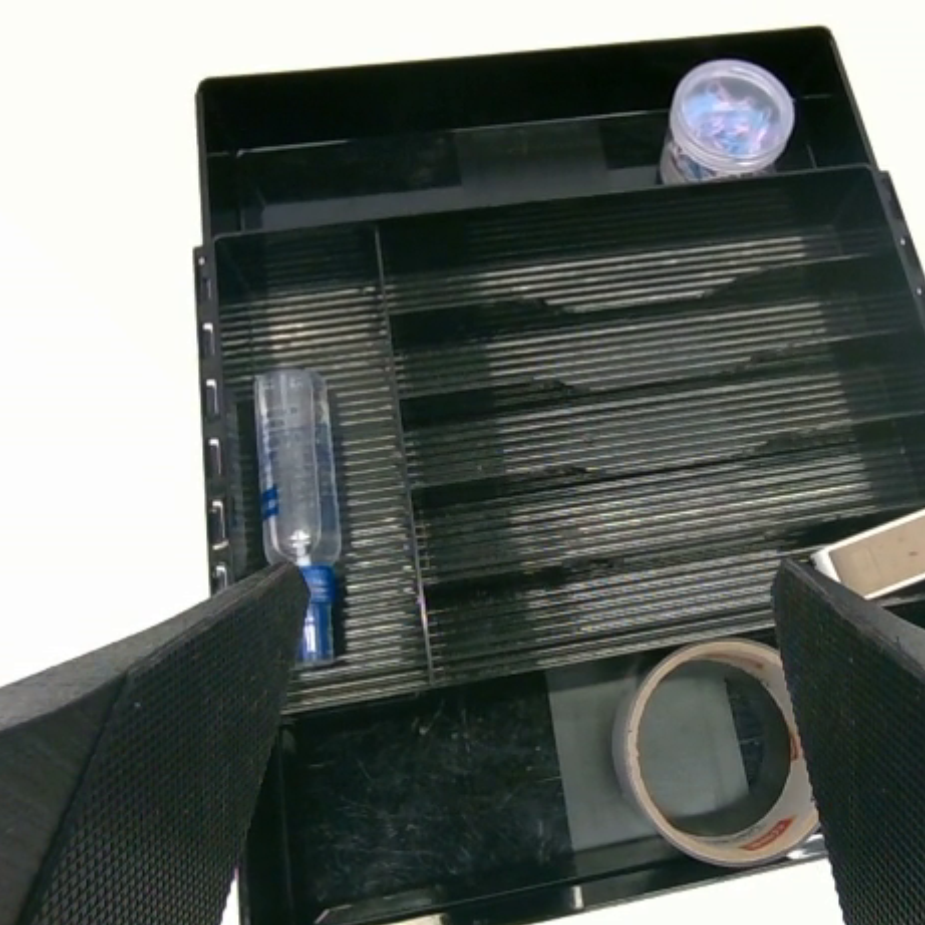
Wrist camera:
How far apart are the fingertips and the grey tape roll at column 721, row 749?
Answer:
8.9 inches
What's the approach-axis offset to the blue-capped tube at column 295, row 504 from the fingertips?
Answer:
5.3 inches
Where does the black organiser tray at column 522, row 913 sit laterally compared with the fingertips?
Answer:
left by 0.4 inches
which way to nudge the arm for the blue-capped tube at column 295, row 504, left or right
Answer:
left
